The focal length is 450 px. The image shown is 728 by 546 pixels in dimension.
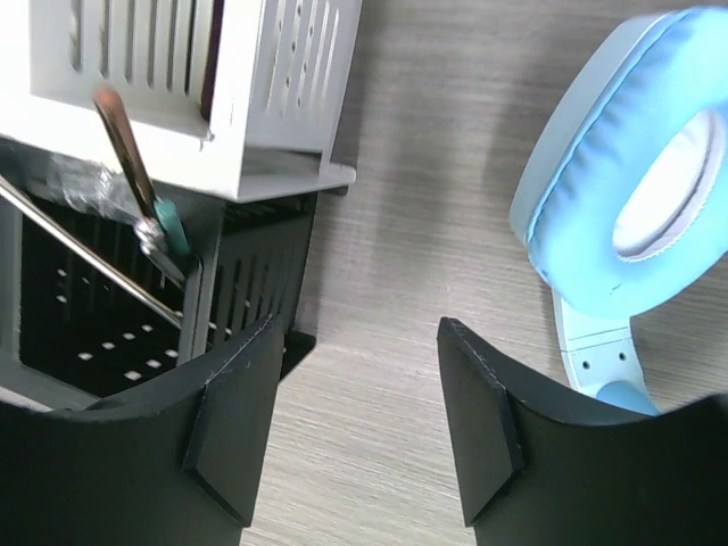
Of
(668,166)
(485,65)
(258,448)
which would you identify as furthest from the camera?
(485,65)

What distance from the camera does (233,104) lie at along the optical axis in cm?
13.2

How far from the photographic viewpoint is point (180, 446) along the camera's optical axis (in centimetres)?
7.0

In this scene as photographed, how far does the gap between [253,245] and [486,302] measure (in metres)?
0.139

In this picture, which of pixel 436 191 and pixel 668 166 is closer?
pixel 668 166

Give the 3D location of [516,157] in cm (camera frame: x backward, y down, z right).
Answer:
(-23.4, -6.1, 8.0)

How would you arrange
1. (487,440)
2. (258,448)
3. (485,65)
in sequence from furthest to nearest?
1. (485,65)
2. (258,448)
3. (487,440)

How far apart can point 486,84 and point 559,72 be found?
0.116ft

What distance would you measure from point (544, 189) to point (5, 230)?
20.8 centimetres

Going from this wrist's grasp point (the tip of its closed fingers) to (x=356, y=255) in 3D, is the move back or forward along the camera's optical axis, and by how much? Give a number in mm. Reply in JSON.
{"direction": "forward", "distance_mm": 121}

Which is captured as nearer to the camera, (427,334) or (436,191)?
(436,191)

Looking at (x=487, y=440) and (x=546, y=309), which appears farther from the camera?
(x=546, y=309)

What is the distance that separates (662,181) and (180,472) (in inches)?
7.76

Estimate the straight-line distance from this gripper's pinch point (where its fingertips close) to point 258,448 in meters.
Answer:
0.049

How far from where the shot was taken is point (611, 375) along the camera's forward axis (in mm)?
222

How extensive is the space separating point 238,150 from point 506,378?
99 millimetres

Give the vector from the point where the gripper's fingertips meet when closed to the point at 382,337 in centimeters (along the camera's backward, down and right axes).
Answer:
(-12.9, 2.2, 1.3)

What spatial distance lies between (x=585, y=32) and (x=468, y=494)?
216mm

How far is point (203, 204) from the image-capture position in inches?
5.81

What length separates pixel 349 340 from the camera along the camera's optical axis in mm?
285

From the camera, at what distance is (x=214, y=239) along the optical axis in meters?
0.152

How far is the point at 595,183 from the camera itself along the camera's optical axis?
0.154 m

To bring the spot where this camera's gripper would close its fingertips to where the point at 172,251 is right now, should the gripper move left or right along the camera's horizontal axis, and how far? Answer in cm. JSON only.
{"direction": "left", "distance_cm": 6.0}

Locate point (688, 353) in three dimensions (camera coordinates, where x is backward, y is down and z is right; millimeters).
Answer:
(-234, 43, 171)

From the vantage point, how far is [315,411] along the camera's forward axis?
0.304 m

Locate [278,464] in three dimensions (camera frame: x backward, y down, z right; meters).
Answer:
(-0.323, 0.140, -0.064)

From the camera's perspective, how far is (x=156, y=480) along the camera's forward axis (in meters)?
0.063
